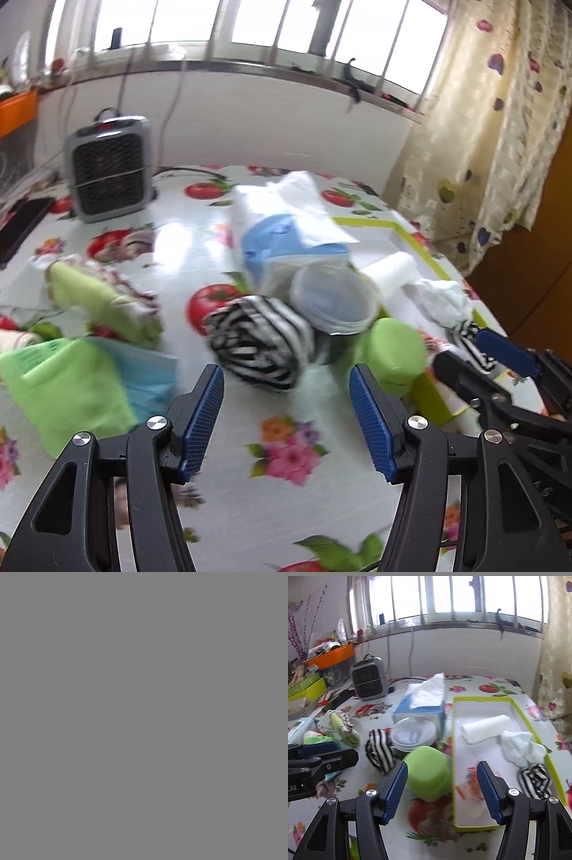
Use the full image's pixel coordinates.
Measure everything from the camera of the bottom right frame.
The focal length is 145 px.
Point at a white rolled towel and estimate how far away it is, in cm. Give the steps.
Position in the image: (485, 728)
Opposite edges: (484, 718), (489, 738)
Size in the image = √((489 - 484)² + (738 - 718)²) = 21 px
Physical size ≈ 3.9 cm
Distance from the camera = focal length × physical size / size in the image = 145 × 3.9 / 21 = 26.9 cm
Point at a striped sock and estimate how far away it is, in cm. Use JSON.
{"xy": [535, 780], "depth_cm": 16.1}
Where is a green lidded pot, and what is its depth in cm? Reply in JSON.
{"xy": [428, 774], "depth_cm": 15.0}
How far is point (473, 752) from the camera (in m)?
0.242
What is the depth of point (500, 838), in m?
0.129
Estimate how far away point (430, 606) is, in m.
0.523
